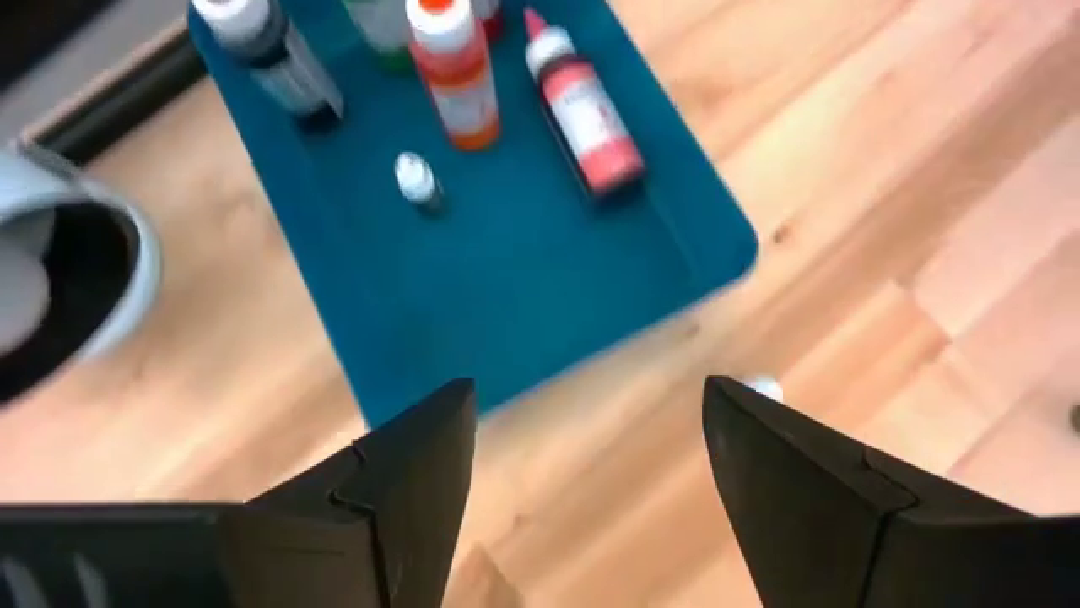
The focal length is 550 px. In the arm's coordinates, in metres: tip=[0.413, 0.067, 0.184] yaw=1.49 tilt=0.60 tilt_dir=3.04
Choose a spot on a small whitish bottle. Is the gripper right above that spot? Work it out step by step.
Small whitish bottle: at (253, 27)
Where the gripper would land: (558, 433)
Error right in the image ≈ -0.141 m
Error up in the image ≈ 0.174 m
Image right, in the arm's axes = (cos(yaw), sin(yaw)) = (cos(1.49), sin(1.49)) = (0.081, 0.997)
Image up, in the arm's axes = (-sin(yaw), cos(yaw)) = (-0.997, 0.081)
Move = error right × image right + error up × image up = -0.141 × (0.081, 0.997) + 0.174 × (-0.997, 0.081) = (-0.185, -0.126) m
New position = tip + move = (0.413, 0.067) + (-0.185, -0.126) = (0.228, -0.059) m
Distance to move = √((-0.185)² + (-0.126)²) = 0.224 m
Lined up (within 0.02 m)? 0.224 ≥ 0.02, so no
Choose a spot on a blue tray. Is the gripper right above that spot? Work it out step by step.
Blue tray: at (485, 294)
Where the gripper would land: (558, 433)
Error right in the image ≈ -0.041 m
Error up in the image ≈ 0.075 m
Image right, in the arm's axes = (cos(yaw), sin(yaw)) = (cos(1.49), sin(1.49)) = (0.081, 0.997)
Image up, in the arm's axes = (-sin(yaw), cos(yaw)) = (-0.997, 0.081)
Move = error right × image right + error up × image up = -0.041 × (0.081, 0.997) + 0.075 × (-0.997, 0.081) = (-0.078, -0.035) m
New position = tip + move = (0.413, 0.067) + (-0.078, -0.035) = (0.335, 0.032) m
Distance to move = √((-0.078)² + (-0.035)²) = 0.085 m
Lined up (within 0.02 m)? 0.085 ≥ 0.02, so no
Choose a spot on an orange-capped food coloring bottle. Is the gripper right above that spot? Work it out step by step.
Orange-capped food coloring bottle: at (448, 48)
Where the gripper would land: (558, 433)
Error right in the image ≈ -0.051 m
Error up in the image ≈ 0.158 m
Image right, in the arm's axes = (cos(yaw), sin(yaw)) = (cos(1.49), sin(1.49)) = (0.081, 0.997)
Image up, in the arm's axes = (-sin(yaw), cos(yaw)) = (-0.997, 0.081)
Move = error right × image right + error up × image up = -0.051 × (0.081, 0.997) + 0.158 × (-0.997, 0.081) = (-0.162, -0.038) m
New position = tip + move = (0.413, 0.067) + (-0.162, -0.038) = (0.251, 0.029) m
Distance to move = √((-0.162)² + (-0.038)²) = 0.166 m
Lined up (within 0.02 m)? 0.166 ≥ 0.02, so no
